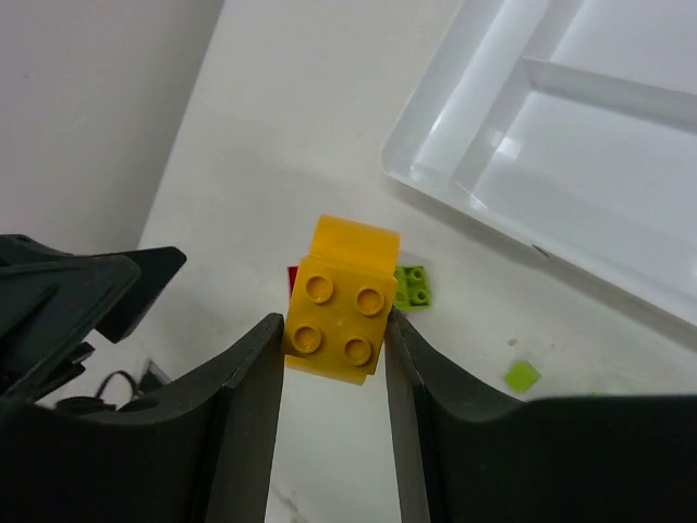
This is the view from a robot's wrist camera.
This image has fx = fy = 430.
Q: Using clock directions with 12 straight ahead, is the white plastic tray at x=548, y=122 nearer 9 o'clock or 3 o'clock for someone behind the camera facing the same way?
(A) 9 o'clock
(B) 3 o'clock
A: (B) 3 o'clock
Q: To set a cup down as far from the lime green brick at x=524, y=375 as possible, which side of the image should it go on, right or left?
(A) left
(B) right
A: (A) left
